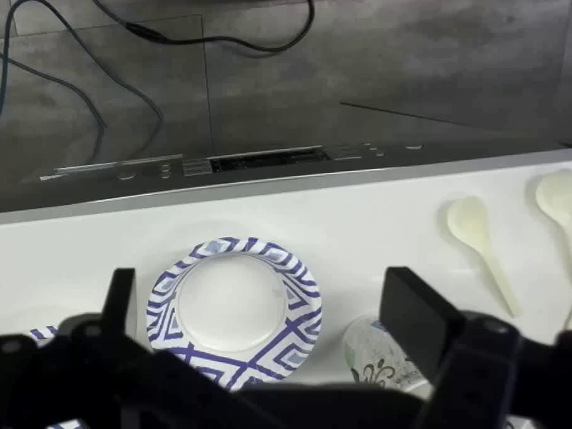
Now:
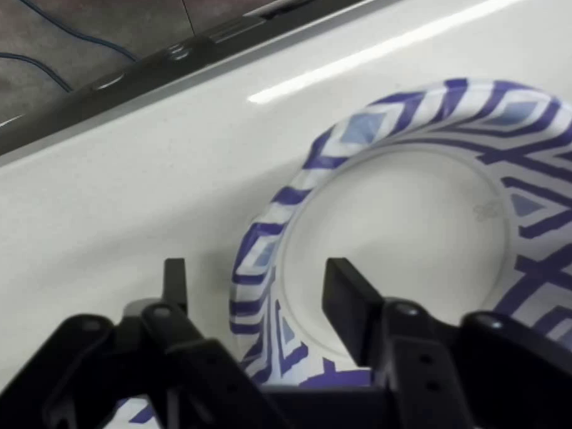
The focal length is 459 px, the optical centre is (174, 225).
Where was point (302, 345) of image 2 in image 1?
[181, 332]
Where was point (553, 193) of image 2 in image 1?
[296, 292]
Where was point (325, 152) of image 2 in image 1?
[198, 252]
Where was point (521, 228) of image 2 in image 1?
[289, 305]
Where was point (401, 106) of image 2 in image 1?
[229, 242]
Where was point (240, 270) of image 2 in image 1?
[155, 288]
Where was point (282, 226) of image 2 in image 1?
[176, 275]
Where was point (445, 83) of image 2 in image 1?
[248, 238]
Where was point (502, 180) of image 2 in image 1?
[282, 281]
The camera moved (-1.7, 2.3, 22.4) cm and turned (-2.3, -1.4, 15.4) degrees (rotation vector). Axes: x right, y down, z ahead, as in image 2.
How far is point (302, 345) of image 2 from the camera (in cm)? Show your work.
Match in image 1: (181, 332)
Lens distortion: small
Without the rotation = (181, 332) rotated by (2.3, 1.4, -15.4) degrees = (218, 306)
Shift in x = 218 - 302 = -84 px
Pixels from centre = 218 - 174 = 44 px
Depth = (focal length * move right - pixels from centre * move ahead) / shift = (459 * (-1.7) - 44 * 22.4) / (-84) = (-780.3 - 985.6) / (-84) = -1765.9 / (-84) = 21.0 cm
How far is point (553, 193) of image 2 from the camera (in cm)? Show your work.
Match in image 1: (296, 292)
Lens distortion: small
Without the rotation = (296, 292) rotated by (2.3, 1.4, -15.4) degrees = (319, 238)
Shift in x = 319 - 553 = -234 px
Pixels from centre = 319 - 174 = 145 px
Depth = (focal length * move right - pixels from centre * move ahead) / shift = (459 * (-1.7) - 145 * 22.4) / (-234) = (-780.3 - 3248) / (-234) = -4028.3 / (-234) = 17.2 cm
